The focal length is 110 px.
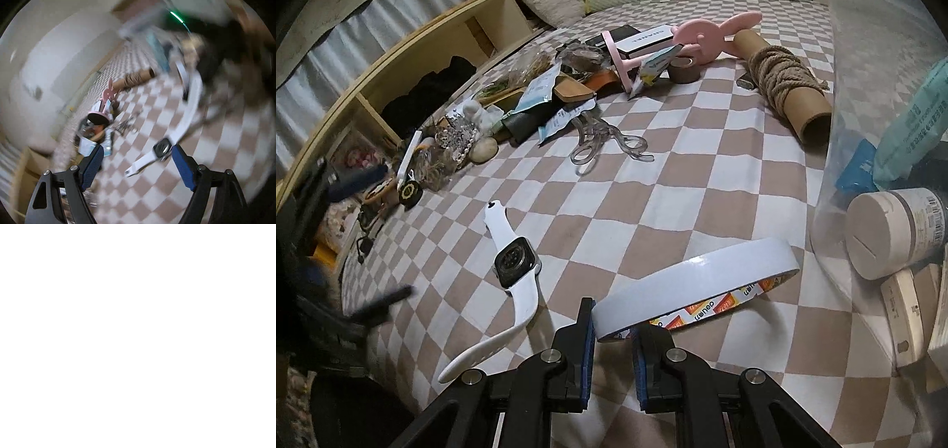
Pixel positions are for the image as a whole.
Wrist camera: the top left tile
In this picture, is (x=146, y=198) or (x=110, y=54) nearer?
(x=146, y=198)

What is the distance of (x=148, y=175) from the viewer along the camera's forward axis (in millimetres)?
187

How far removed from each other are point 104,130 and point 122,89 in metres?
0.22

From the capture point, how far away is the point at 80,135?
0.37m

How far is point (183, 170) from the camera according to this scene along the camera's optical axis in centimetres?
8.1

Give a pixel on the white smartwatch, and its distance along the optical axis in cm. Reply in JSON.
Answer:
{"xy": [162, 148], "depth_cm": 19.1}

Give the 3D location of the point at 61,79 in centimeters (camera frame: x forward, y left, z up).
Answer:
(91.1, 84.2, 43.8)

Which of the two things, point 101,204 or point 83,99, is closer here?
point 101,204

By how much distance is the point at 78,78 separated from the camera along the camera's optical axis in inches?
40.67

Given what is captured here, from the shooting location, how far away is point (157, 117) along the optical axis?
0.25 metres

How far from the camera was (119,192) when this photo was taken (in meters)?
0.20

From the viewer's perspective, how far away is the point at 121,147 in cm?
28.6

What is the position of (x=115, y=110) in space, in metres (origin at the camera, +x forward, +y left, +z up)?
(0.429, 0.090, 0.033)

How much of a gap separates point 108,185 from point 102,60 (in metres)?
1.35

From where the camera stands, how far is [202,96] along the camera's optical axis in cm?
19.3

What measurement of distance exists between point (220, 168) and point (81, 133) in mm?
435

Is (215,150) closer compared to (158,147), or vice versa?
(215,150)

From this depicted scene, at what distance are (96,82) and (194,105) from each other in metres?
1.03
